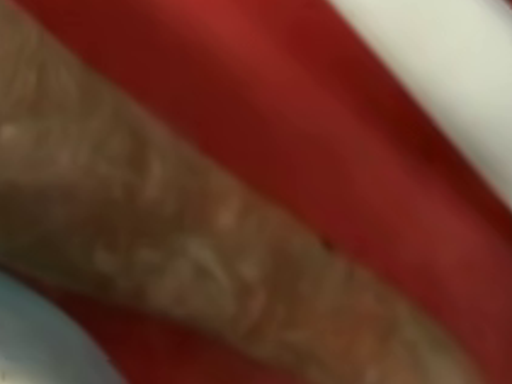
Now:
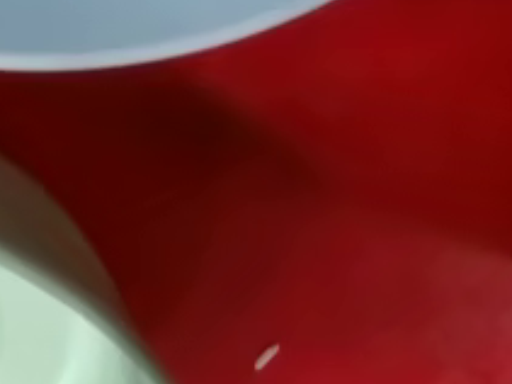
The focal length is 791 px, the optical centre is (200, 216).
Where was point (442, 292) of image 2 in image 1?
out of view
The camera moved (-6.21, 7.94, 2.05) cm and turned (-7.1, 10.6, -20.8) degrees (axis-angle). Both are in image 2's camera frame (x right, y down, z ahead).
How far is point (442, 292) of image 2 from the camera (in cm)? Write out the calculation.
Match in image 1: out of view, so can't triangulate
Depth by eye ~ 16.0 cm
